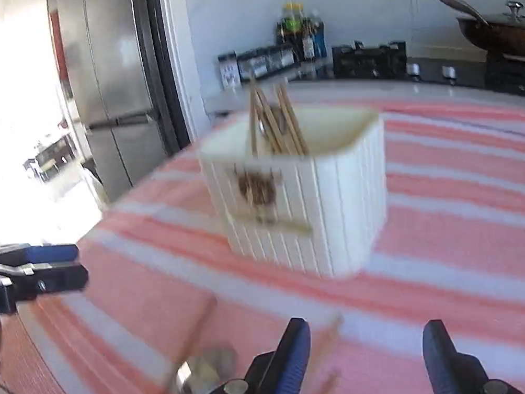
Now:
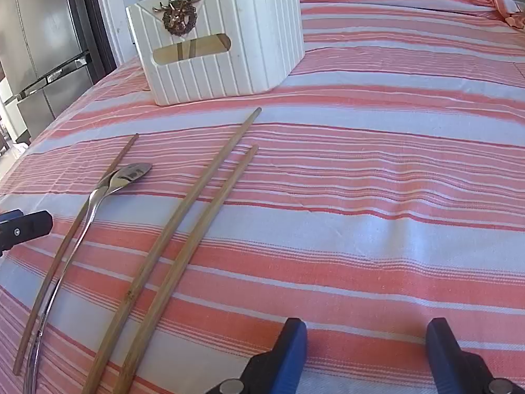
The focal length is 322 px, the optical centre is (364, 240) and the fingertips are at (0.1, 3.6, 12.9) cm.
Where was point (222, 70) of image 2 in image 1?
[303, 250]
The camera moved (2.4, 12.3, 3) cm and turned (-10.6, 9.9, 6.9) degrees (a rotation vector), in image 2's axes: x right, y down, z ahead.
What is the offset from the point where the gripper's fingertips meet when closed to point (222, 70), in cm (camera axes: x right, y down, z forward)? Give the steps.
In image 1: (303, 250)
Lens distortion: too large to triangulate
Depth ≈ 24.4 cm
Right of the camera ≈ -13.0 cm
Down from the camera ≈ -15.6 cm
Offset = (right, down, depth) - fingertips = (-13.0, -15.6, 24.4) - (0.1, 3.6, 12.9) = (-13.1, -19.2, 11.5) cm
If I closed now, would that point be between the fingertips? no
